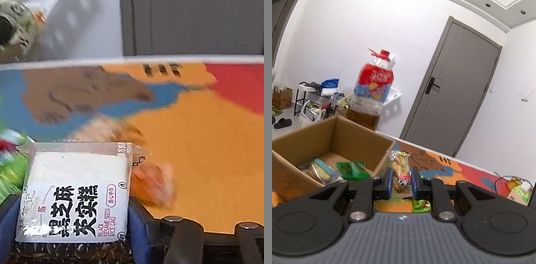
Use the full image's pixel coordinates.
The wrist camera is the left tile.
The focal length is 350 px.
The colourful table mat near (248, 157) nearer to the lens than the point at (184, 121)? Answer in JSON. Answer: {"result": true}
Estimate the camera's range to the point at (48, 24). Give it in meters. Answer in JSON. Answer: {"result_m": 1.847}
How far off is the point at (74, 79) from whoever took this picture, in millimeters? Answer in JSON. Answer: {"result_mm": 472}
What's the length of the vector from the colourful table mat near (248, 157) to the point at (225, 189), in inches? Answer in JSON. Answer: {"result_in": 2.1}
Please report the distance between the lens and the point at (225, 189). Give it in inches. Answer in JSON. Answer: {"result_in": 10.9}
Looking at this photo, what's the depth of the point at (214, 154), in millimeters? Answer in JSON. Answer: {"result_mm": 319}
